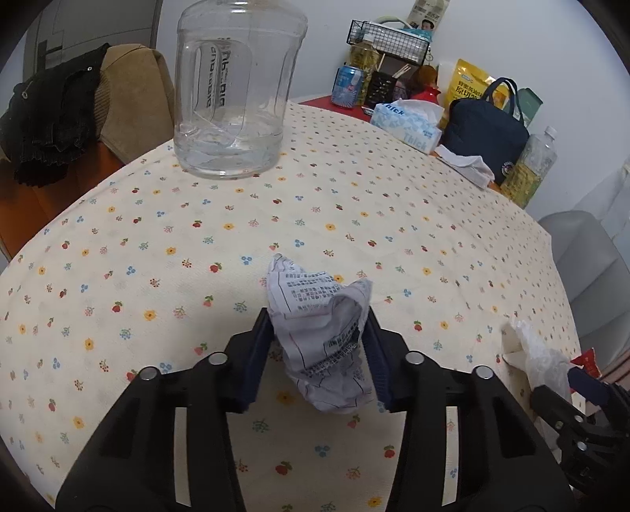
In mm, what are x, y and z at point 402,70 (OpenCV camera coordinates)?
(271, -562, 557)

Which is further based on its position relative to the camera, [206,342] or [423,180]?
[423,180]

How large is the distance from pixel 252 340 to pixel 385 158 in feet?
1.079

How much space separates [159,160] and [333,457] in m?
0.301

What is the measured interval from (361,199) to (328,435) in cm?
21.0

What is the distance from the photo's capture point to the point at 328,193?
0.765ft

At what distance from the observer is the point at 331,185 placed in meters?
0.246

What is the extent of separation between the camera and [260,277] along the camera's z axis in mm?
152

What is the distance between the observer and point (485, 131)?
431mm

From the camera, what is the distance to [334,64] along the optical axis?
28.26 inches

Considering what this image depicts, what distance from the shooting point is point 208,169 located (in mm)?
206

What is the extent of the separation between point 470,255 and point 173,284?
275 mm

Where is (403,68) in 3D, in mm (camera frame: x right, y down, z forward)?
(275, -571, 557)

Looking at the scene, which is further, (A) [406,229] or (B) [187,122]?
(A) [406,229]

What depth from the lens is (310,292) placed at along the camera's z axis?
0.112 meters

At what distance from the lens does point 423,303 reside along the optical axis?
167mm

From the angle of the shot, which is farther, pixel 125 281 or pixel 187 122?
pixel 187 122

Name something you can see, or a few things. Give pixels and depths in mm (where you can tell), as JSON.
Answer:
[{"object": "large clear water jug", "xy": [236, 86]}, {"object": "crumpled printed paper ball", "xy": [323, 335], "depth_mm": 93}]
